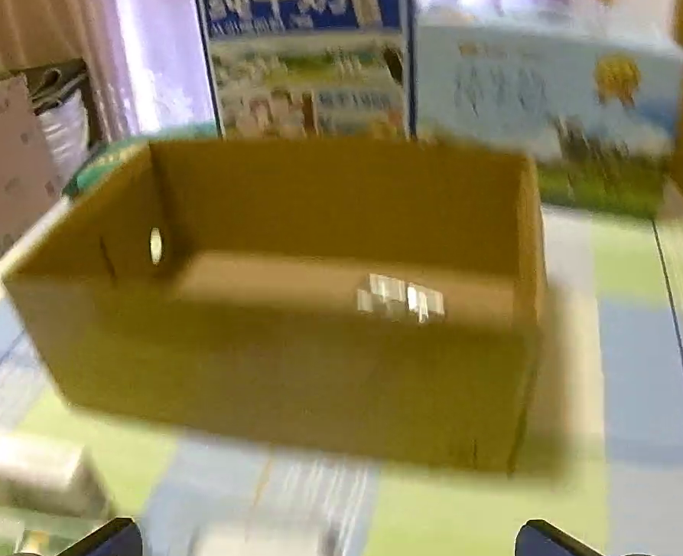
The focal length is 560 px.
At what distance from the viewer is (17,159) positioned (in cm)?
128.6

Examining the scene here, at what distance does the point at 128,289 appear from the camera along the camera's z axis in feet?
1.02

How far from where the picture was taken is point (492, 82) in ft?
1.78

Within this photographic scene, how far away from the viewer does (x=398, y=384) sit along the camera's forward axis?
0.30 meters

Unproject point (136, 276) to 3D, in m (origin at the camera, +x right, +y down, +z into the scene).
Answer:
(-0.184, -0.005, 0.496)

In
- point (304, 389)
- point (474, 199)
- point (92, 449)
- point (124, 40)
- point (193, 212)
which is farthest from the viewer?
point (124, 40)

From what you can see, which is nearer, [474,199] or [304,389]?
[304,389]

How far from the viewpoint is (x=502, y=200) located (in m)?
0.45

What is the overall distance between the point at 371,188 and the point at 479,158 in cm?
9.4

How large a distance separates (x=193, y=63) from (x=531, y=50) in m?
1.32

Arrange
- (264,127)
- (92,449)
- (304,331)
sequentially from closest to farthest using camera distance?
(304,331) < (92,449) < (264,127)

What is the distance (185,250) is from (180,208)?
51mm

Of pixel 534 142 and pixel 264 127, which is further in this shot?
pixel 264 127

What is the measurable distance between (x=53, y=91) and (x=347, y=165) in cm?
133.7

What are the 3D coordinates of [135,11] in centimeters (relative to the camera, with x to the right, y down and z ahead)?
(-59.3, -82.1, 150.6)

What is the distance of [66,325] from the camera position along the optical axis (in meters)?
0.34

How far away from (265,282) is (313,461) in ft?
0.67

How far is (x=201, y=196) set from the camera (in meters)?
0.52

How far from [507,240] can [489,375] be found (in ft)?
0.71

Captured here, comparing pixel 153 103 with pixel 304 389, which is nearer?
pixel 304 389

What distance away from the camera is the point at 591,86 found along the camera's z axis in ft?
1.68

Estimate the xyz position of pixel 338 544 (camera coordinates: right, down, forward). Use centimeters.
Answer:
(-0.1, 15.5, 31.1)

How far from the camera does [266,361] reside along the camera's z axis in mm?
317
